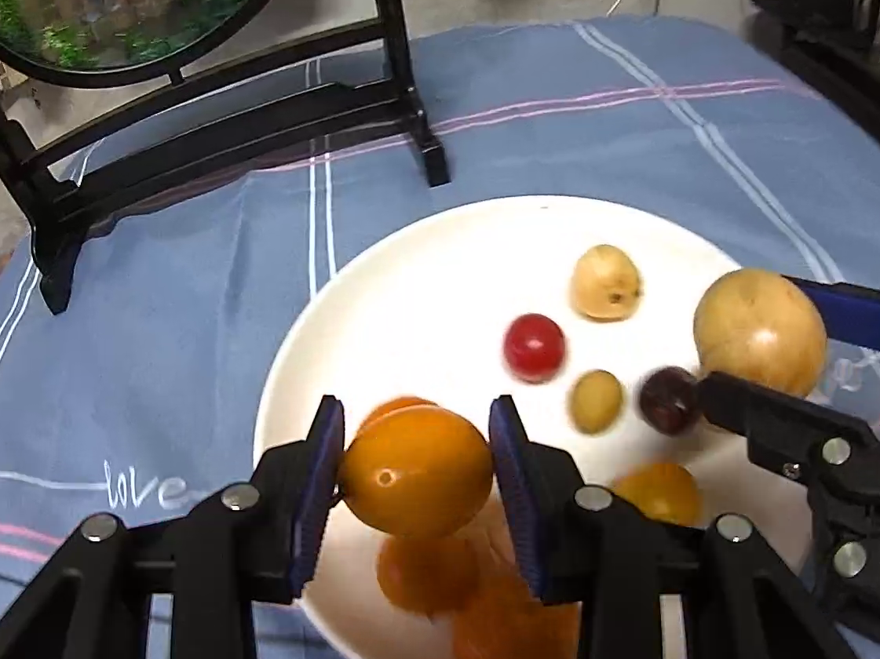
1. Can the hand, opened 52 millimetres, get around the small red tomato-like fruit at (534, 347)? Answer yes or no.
Yes
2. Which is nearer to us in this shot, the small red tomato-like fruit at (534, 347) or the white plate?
The small red tomato-like fruit is nearer.
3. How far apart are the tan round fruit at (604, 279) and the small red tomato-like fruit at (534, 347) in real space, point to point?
Looks like 50 millimetres.
